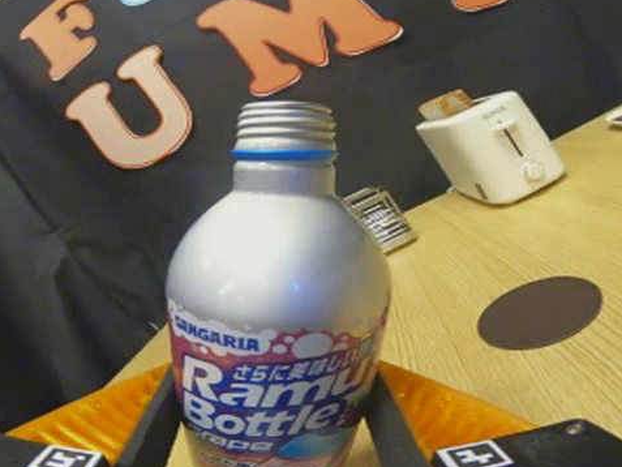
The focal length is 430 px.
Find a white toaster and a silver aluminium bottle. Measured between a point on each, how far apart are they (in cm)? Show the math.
White toaster: at (488, 141), depth ≈ 51.3 cm
Silver aluminium bottle: at (279, 288), depth ≈ 10.2 cm
Gap in the image plane ≈ 33.7 cm
Depth gap = 51.3 - 10.2 = 41.1 cm
Distance = sqrt(gap in the image plane^2 + depth gap^2) = sqrt(33.7^2 + 41.1^2) = 53.1 cm
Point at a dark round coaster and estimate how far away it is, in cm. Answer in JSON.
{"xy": [552, 304], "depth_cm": 29.8}
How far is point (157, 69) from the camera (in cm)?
92.9
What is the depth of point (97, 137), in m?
1.020
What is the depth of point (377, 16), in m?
0.787
